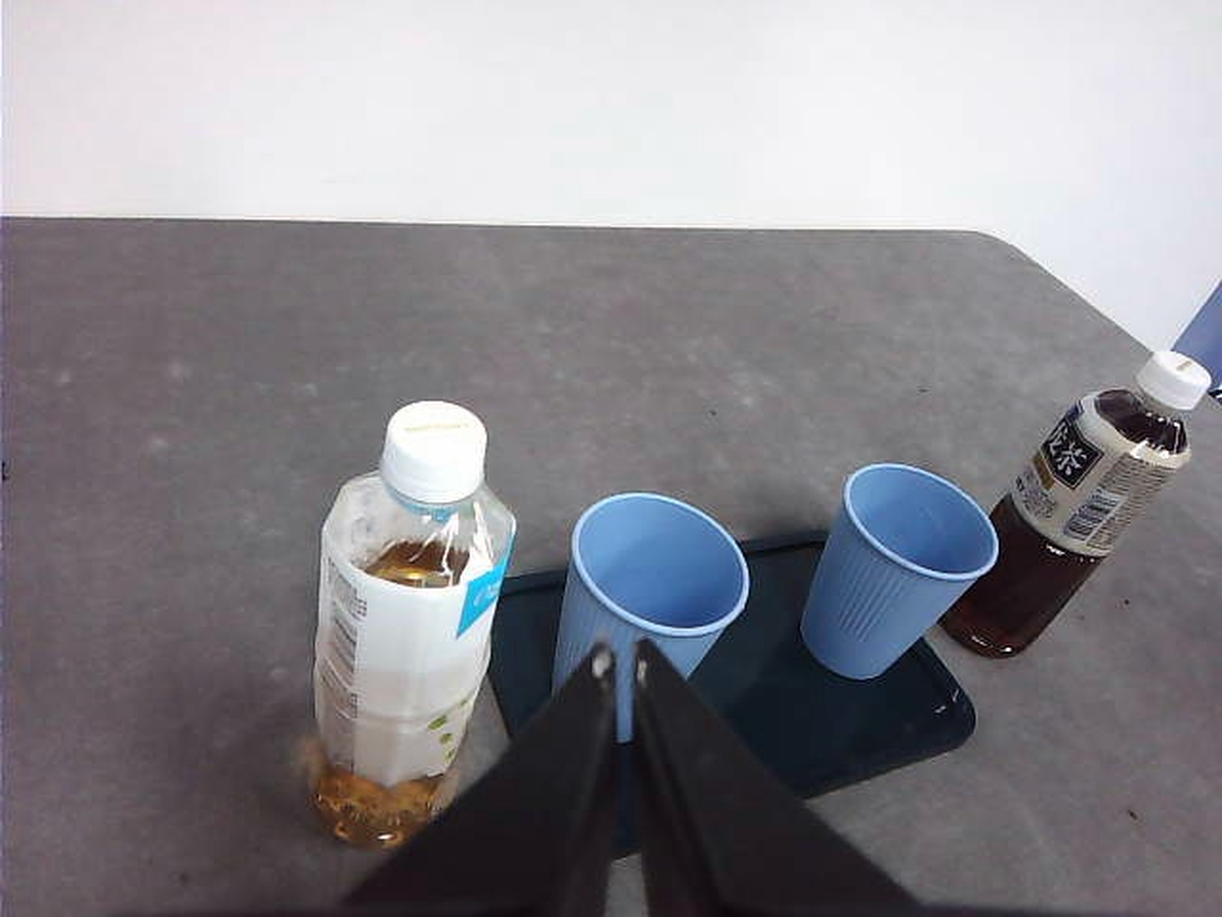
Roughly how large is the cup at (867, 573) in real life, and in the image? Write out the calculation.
Physical span ≈ 12.4 cm
Endpoints: (803, 636), (956, 487)
Span in pixels = √((956 - 803)² + (636 - 487)²) = 214 px
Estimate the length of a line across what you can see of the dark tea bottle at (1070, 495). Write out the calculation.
Physical span ≈ 6.3 cm
Endpoints: (1030, 461), (1118, 537)
Span in pixels = √((1118 - 1030)² + (537 - 461)²) = 116 px
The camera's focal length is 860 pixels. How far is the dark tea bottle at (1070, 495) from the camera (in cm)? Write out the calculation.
Distance from the camera = focal length × physical span / span in pixels = 860 × 6.3 / 116 = 46.7 cm
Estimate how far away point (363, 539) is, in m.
0.28
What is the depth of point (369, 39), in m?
0.67
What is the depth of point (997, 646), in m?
0.55
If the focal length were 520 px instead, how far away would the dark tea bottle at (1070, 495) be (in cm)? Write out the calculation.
Distance from the camera = focal length × physical span / span in pixels = 520 × 6.3 / 116 = 28.2 cm
